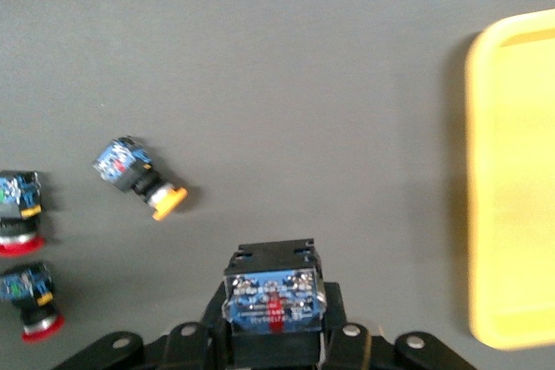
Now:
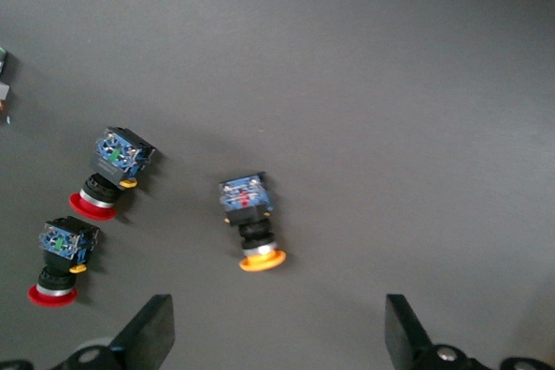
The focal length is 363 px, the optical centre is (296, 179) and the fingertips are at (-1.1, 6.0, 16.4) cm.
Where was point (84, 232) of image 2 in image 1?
[30, 268]
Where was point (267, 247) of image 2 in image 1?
[162, 191]
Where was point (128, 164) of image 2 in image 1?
[16, 196]
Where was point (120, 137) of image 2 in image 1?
out of view
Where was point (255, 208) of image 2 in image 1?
[131, 167]
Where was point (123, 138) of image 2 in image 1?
out of view
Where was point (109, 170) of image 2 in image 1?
[5, 209]
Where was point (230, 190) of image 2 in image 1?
[104, 165]
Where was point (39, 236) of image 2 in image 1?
out of view
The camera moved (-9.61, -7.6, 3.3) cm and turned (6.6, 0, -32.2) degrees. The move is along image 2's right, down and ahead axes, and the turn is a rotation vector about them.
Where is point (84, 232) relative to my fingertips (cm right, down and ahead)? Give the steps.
Match in image 1: (30, 268)
Lens distortion: small
With the camera's turn undone = (30, 268) rotated by (-6.6, 0, 32.2) degrees = (9, 152)
Disparity in y = 152 - 232 = -80 px
Pixels from centre = 152 - 179 = -27 px
Depth = (focal length * move down - pixels from centre * move ahead) / disparity = (363 * (-7.6) - (-27) * 3.3) / (-80) = (-2758.8 - (-89.1)) / (-80) = -2669.7 / (-80) = 33.4 cm
Right of the camera: about -19.7 cm
Down from the camera: about 4.9 cm
Offset = (right, down, depth) - fingertips = (-19.7, 4.9, 33.4) - (-1.1, 6.0, 16.4) = (-18.6, -1.1, 17.0) cm
Would closing now pinch that exact spot? no
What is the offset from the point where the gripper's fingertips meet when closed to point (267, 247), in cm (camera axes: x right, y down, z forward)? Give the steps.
Match in image 1: (162, 191)
Lens distortion: small
With the camera's turn undone = (162, 191) rotated by (-6.6, 0, 32.2) degrees = (165, 157)
Disparity in x = 165 - 267 = -102 px
Pixels from centre = 165 - 296 = -131 px
Depth = (focal length * move right - pixels from centre * move ahead) / disparity = (363 * (-9.61) - (-131) * 3.3) / (-102) = (-3488.43 - (-432.3)) / (-102) = -3056.13 / (-102) = 30.0 cm
Right of the camera = (x - centre x) * depth / focal length = (267 - 296) * 30.0 / 363 = -2.4 cm
Down from the camera = (y - centre y) * depth / focal length = (247 - 179) * 30.0 / 363 = 5.6 cm
Offset = (right, down, depth) - fingertips = (-2.4, 5.6, 30.0) - (-1.1, 6.0, 16.4) = (-1.3, -0.4, 13.6) cm
Would closing now pinch that exact spot? no
